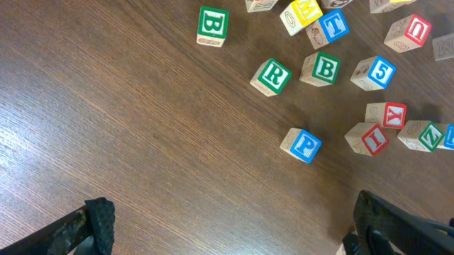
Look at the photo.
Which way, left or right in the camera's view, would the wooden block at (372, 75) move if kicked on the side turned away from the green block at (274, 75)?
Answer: left
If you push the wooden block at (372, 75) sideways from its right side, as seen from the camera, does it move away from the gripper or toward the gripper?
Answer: toward the gripper
